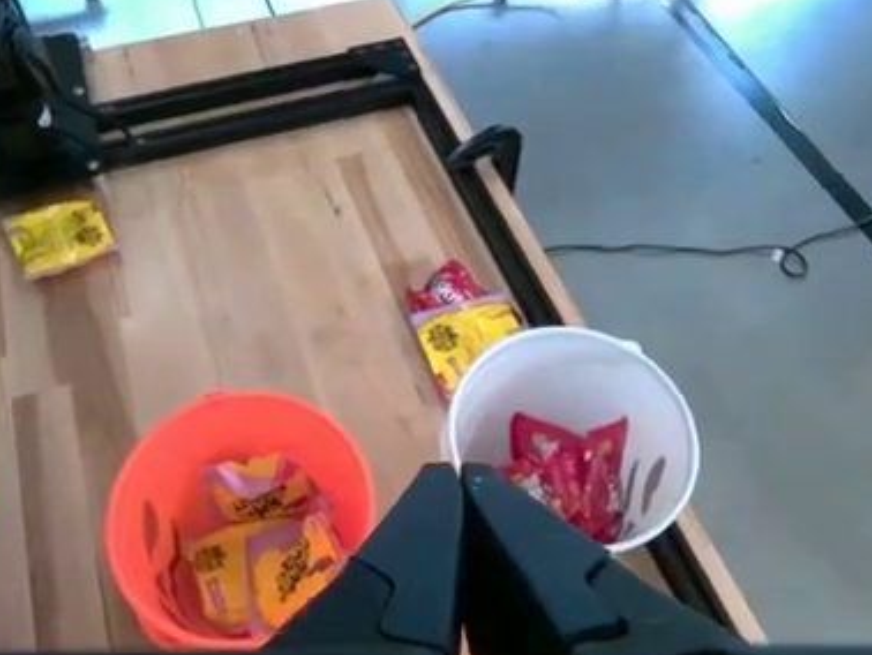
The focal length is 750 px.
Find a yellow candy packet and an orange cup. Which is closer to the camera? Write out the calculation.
Yellow candy packet: pixel (61, 236), depth ≈ 64.2 cm
Orange cup: pixel (234, 425), depth ≈ 46.0 cm
Comparison: 46.0 < 64.2
Closer to the camera: orange cup
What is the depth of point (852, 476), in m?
1.487
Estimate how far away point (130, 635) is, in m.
0.482
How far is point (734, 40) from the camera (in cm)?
223.4
